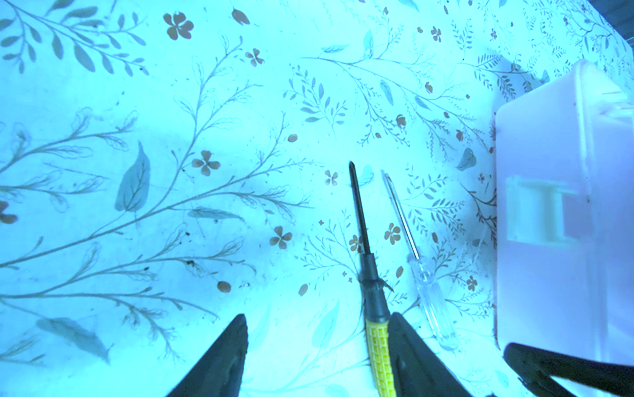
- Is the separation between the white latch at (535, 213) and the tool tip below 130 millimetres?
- No
